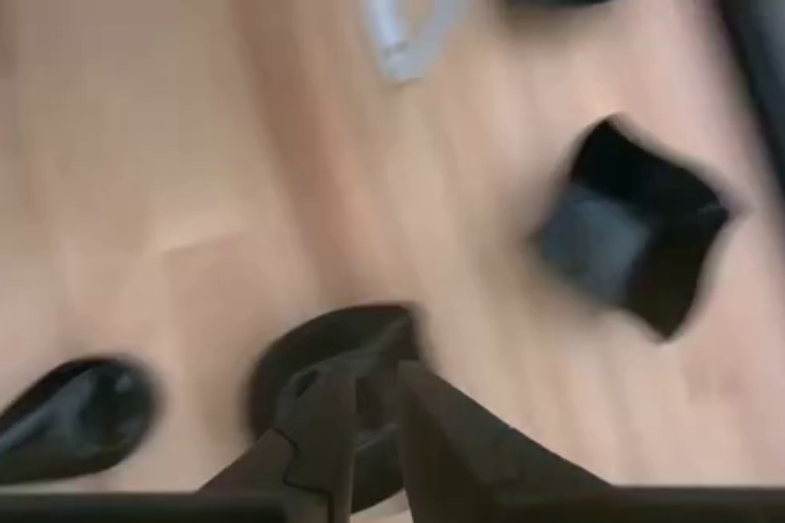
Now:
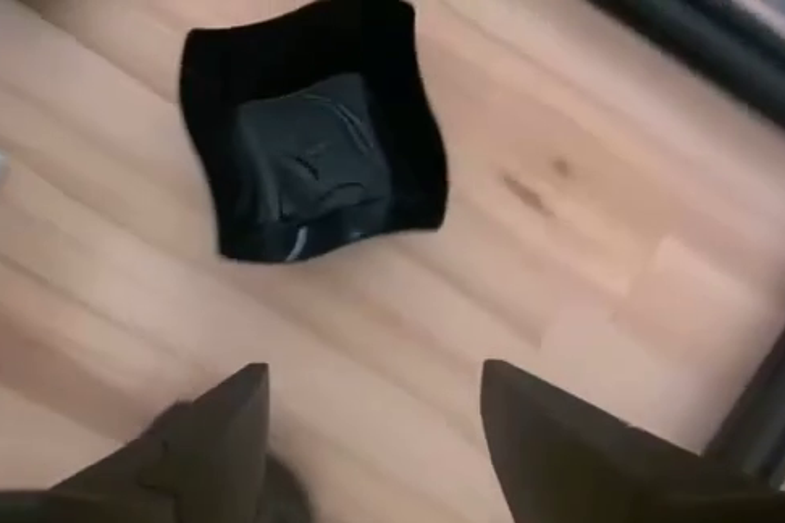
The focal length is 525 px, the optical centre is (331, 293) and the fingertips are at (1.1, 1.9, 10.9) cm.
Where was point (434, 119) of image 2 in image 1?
[694, 291]
